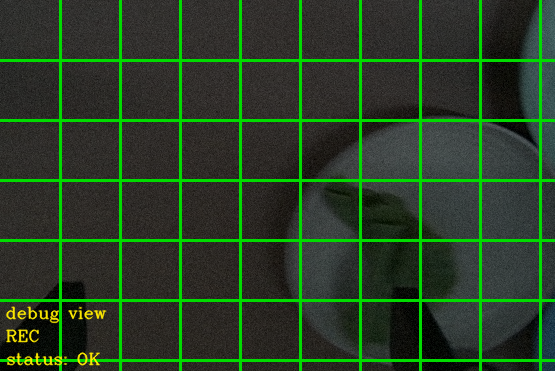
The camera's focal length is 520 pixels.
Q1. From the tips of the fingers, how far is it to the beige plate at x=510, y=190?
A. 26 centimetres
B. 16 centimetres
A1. A.

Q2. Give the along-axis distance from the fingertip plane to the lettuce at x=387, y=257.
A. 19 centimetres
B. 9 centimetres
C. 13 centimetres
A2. A.

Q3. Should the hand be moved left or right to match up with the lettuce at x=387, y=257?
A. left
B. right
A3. B.

